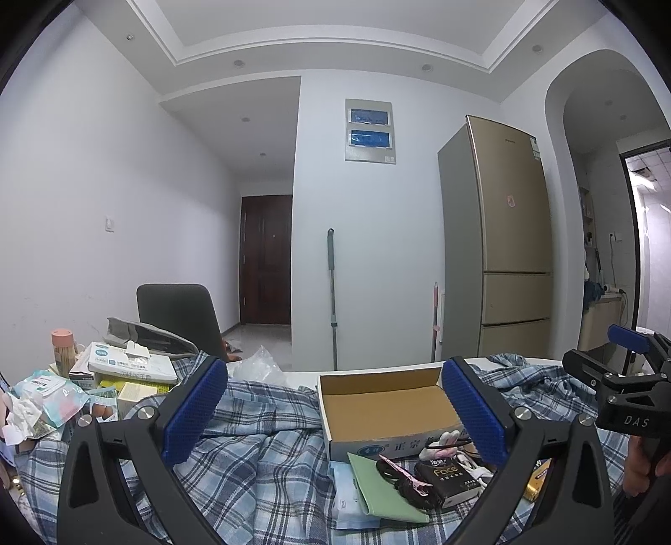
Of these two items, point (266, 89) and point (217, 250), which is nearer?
point (266, 89)

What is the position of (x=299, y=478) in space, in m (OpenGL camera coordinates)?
(-0.035, -0.195, -0.200)

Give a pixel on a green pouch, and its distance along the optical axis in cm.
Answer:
[379, 489], 17.5 cm

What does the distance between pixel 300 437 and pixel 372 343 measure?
1261 mm

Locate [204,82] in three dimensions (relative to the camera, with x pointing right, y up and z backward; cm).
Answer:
(-104.5, 161.1, -139.4)

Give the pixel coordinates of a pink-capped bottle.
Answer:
(63, 348)

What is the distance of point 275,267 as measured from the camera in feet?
13.37

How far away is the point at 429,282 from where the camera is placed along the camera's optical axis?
152.0 centimetres

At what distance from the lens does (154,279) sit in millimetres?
1800

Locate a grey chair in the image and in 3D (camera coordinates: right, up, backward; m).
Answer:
[180, 319], at (-0.595, -0.139, -0.859)

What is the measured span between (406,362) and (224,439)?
1.44m

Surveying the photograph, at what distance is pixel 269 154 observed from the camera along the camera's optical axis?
2.99 m

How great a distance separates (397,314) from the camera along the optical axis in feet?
4.99

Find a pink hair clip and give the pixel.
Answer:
[401,470]

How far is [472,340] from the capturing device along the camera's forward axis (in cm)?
115.2

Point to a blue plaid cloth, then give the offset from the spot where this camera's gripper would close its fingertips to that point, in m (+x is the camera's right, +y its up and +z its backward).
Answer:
(260,453), offset (-0.089, -0.168, -0.119)

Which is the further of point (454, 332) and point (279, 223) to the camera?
point (279, 223)

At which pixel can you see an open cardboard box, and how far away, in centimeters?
(377, 409), 37.3 centimeters

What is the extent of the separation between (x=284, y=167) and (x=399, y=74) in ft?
8.01

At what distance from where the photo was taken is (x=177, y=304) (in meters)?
0.85

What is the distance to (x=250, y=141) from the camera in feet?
8.45

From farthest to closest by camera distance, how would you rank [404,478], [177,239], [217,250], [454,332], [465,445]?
[217,250] > [177,239] > [454,332] > [465,445] > [404,478]

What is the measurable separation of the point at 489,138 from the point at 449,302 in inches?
38.56
